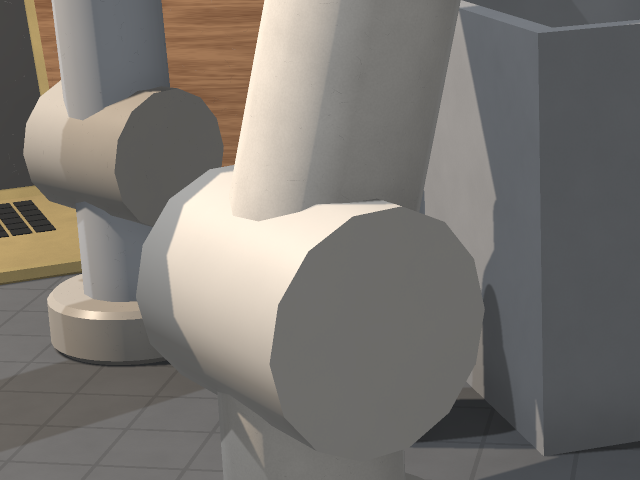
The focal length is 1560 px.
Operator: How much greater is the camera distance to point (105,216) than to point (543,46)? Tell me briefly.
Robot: About 0.220 m further away.
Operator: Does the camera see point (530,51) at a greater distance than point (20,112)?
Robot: no
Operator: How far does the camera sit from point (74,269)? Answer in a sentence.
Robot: It's roughly 1.177 m from the lens.
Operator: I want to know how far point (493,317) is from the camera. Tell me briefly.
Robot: 0.861 m, roughly.
